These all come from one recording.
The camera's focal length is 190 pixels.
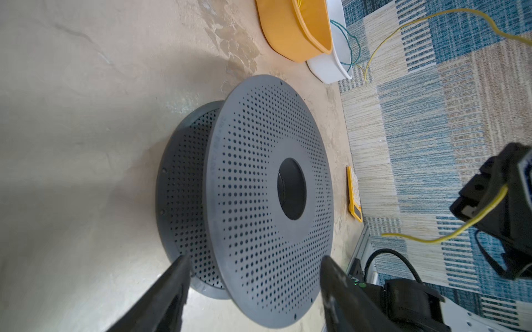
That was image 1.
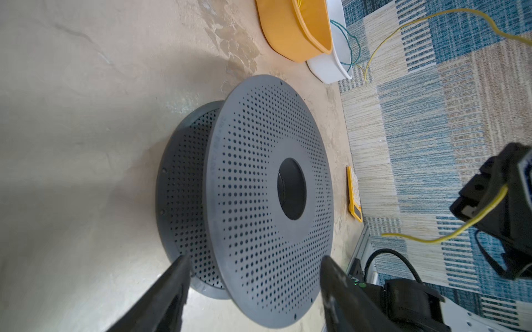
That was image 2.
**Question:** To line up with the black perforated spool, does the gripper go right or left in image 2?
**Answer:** left

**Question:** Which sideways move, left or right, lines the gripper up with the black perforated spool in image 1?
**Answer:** left

